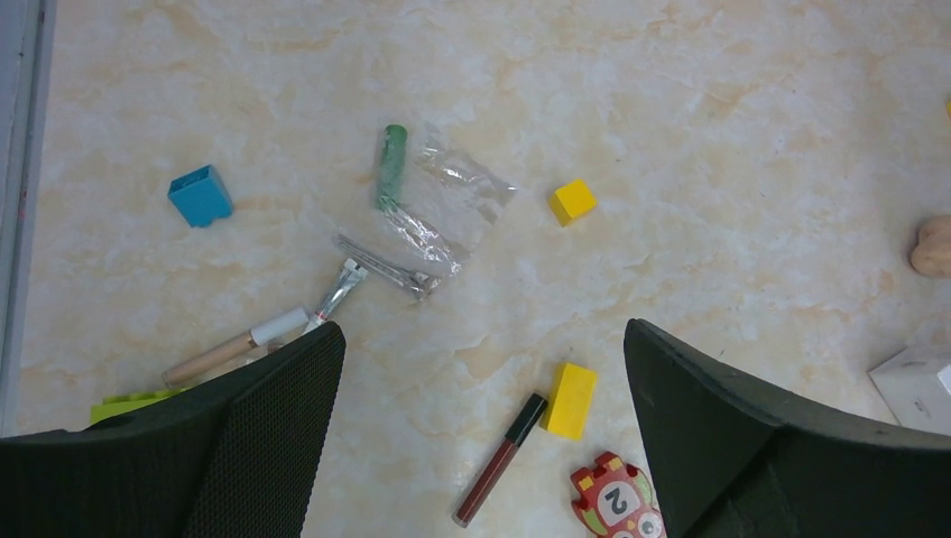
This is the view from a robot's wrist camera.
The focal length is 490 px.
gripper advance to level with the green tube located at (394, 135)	24 cm.
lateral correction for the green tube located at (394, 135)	7 cm left.
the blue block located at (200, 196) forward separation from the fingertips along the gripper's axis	18 cm.
